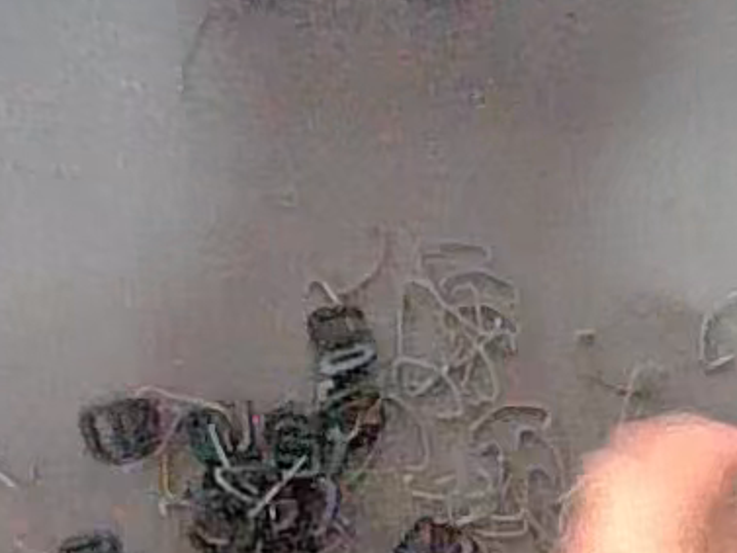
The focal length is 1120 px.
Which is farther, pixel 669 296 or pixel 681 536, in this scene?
pixel 669 296

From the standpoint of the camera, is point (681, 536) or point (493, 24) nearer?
point (681, 536)

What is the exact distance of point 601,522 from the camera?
14.16 inches

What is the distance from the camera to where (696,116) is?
1.743 feet

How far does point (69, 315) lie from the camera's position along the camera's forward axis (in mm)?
525

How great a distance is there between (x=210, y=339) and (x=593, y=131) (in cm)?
20.1

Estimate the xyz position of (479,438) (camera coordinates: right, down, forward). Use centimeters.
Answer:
(5.0, 7.3, 50.1)

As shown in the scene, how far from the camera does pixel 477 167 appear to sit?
1.721 ft

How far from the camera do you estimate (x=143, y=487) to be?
502mm

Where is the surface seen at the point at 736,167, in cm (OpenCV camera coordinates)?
(17.6, -5.3, 52.7)

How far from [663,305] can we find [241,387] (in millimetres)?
196

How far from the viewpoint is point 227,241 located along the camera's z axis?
52.7cm

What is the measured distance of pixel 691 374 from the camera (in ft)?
1.645

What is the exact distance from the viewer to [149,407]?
1.669ft

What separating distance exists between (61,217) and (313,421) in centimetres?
14.9

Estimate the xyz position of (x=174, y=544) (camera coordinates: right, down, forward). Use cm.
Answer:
(-8.4, 11.7, 49.3)

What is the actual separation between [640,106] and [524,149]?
2.38 inches

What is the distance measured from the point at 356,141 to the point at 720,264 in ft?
0.589

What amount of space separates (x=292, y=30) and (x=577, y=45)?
135 mm

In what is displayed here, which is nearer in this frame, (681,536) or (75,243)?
(681,536)

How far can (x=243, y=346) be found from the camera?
51.3 centimetres
